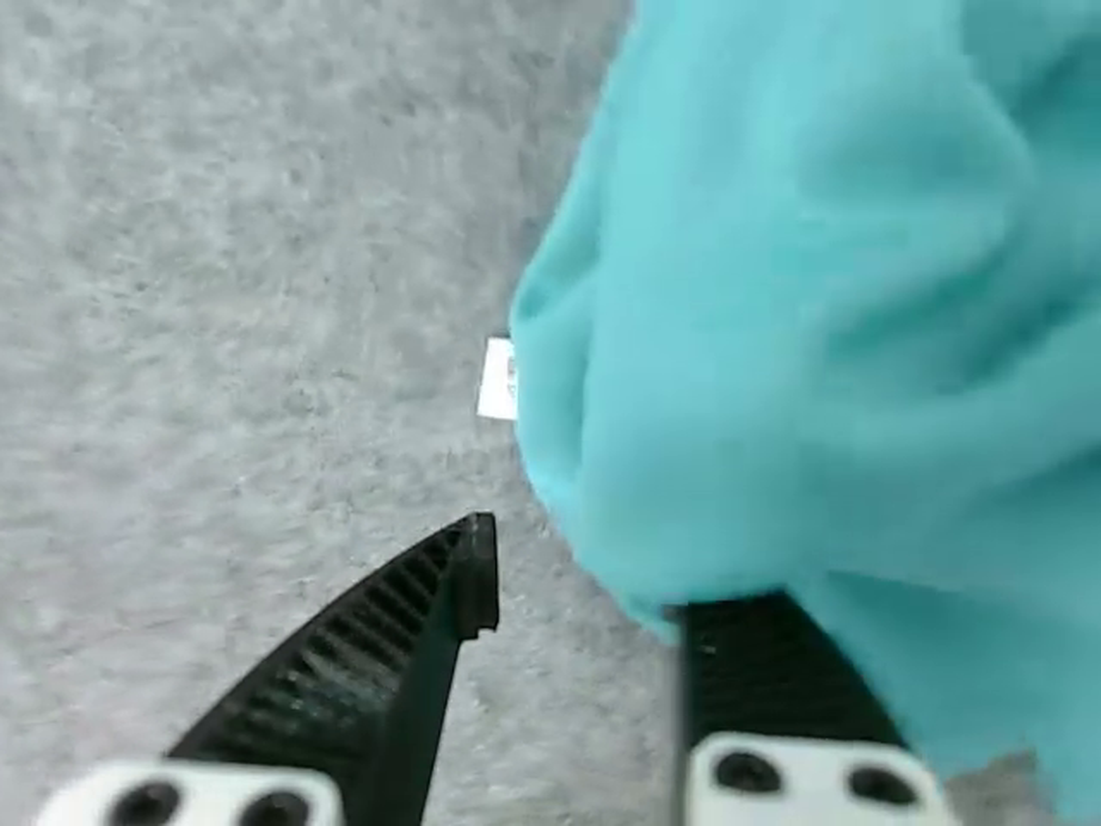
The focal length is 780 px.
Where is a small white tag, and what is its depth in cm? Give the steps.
Pixel: (499, 379)
Endpoints: (497, 338), (497, 419)
Size in pixels = 419 - 338 = 81 px
Real size ~ 1.6 cm
Distance from the camera = focal length * real size / size in pixels = 780 * 1.6 / 81 = 15.4 cm
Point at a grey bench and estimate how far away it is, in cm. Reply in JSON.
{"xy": [207, 258], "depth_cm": 14.1}
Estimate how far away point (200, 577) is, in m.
0.164
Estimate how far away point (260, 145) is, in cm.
13.4
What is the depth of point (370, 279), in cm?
14.2
